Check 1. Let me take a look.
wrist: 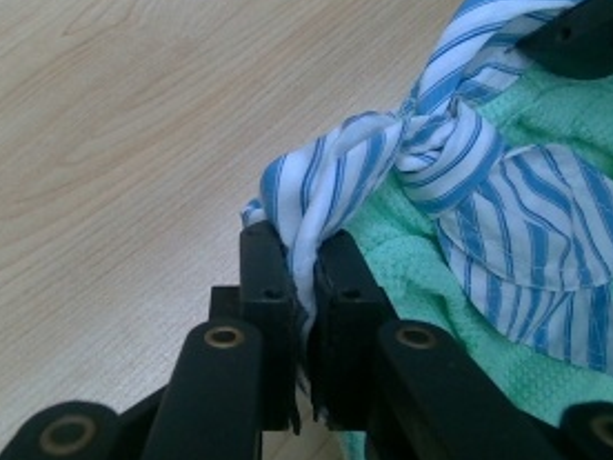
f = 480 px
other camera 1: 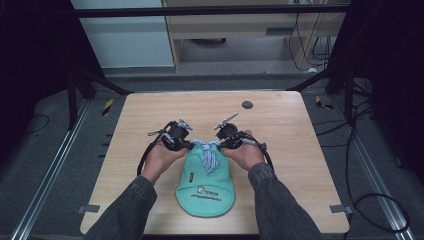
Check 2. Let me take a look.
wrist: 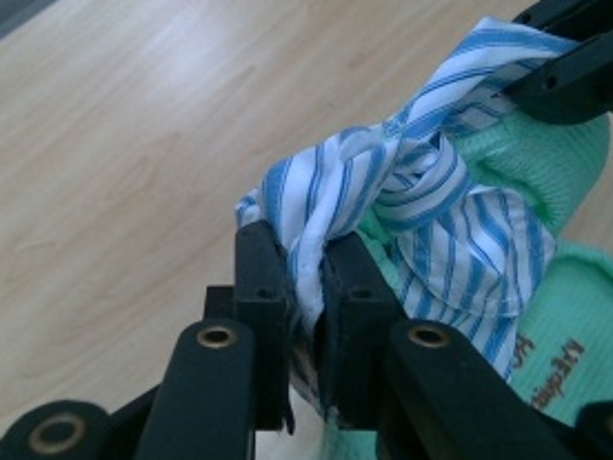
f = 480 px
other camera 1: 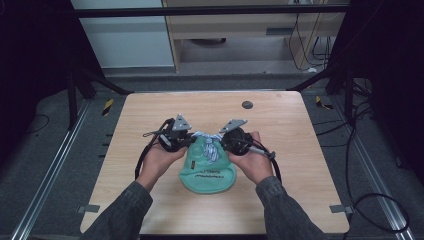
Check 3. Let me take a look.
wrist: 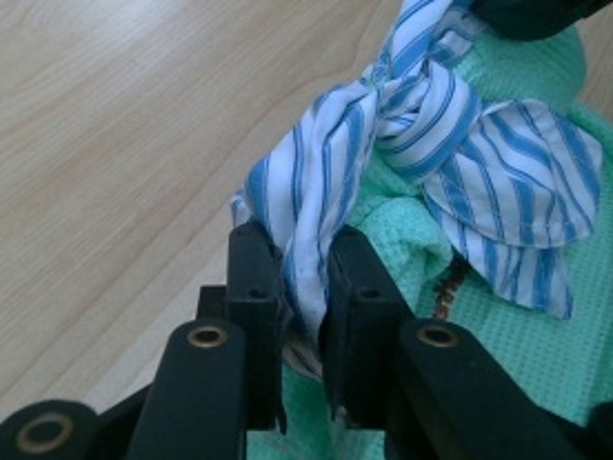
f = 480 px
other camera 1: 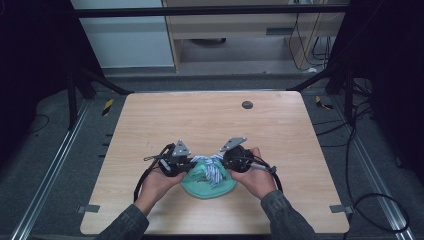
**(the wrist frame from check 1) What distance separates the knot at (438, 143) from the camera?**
The knot at (438, 143) is at a depth of 9.7 centimetres.

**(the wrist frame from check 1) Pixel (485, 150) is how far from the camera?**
Pixel (485, 150) lies at roughly 9.9 centimetres from the camera.

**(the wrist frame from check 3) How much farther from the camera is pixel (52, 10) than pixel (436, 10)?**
Relative to pixel (436, 10), pixel (52, 10) is further back by 12.0 centimetres.

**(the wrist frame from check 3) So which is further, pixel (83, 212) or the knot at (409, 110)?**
Depth comparison of pixel (83, 212) and the knot at (409, 110): the farther is pixel (83, 212).

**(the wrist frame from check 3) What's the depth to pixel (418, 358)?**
The estimated depth of pixel (418, 358) from the camera is 6.5 centimetres.

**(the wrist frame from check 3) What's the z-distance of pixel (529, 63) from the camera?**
Judging by eye, pixel (529, 63) is 13.7 centimetres from the camera.

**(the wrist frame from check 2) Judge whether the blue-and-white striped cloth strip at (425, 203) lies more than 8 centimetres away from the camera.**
yes

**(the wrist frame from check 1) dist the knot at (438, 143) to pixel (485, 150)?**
The distance separating the knot at (438, 143) and pixel (485, 150) is roughly 0.9 centimetres.

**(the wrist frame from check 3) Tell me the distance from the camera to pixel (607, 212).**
The picture puts pixel (607, 212) at a depth of 18.5 centimetres.

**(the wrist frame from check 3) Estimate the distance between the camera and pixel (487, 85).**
The picture puts pixel (487, 85) at a depth of 12.5 centimetres.

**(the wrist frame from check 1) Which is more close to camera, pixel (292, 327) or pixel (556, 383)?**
Weighing pixel (292, 327) against pixel (556, 383) for camera distance, the nearer is pixel (292, 327).

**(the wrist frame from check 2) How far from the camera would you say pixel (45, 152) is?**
The distance from the camera to pixel (45, 152) comes out to 28.5 centimetres.

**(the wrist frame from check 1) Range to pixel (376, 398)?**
The picture puts pixel (376, 398) at a depth of 7.6 centimetres.

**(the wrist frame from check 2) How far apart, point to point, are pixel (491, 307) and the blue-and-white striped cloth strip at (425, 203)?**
In the real scene, pixel (491, 307) and the blue-and-white striped cloth strip at (425, 203) are separated by 4.2 centimetres, point to point.

